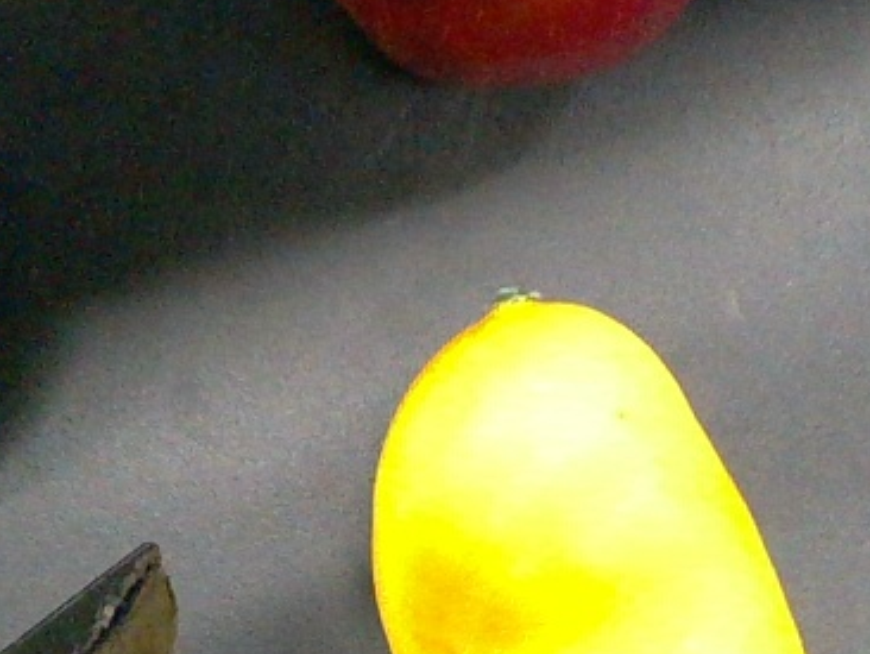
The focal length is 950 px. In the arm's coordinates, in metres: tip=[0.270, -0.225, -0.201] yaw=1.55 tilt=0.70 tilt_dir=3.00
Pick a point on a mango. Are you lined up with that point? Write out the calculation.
Mango: pixel (595, 562)
Where the gripper would land, going straight down: (500, 558)
Offset right in the image ≈ 0.012 m
Offset up in the image ≈ -0.001 m
Image right, in the arm's axes = (cos(yaw), sin(yaw)) = (cos(1.55), sin(1.55)) = (0.021, 1.000)
Image up, in the arm's axes = (-sin(yaw), cos(yaw)) = (-1.000, 0.021)
Move = offset right × image right + offset up × image up = 0.012 × (0.021, 1.000) + (-0.001) × (-1.000, 0.021) = (0.001, 0.012) m
Target = tip + move = (0.270, -0.225) + (0.001, 0.012) = (0.271, -0.213) m
Distance to move = √(0.001² + 0.012²) = 0.012 m
Lined up (within 0.02 m)? 0.012 < 0.02, so yes
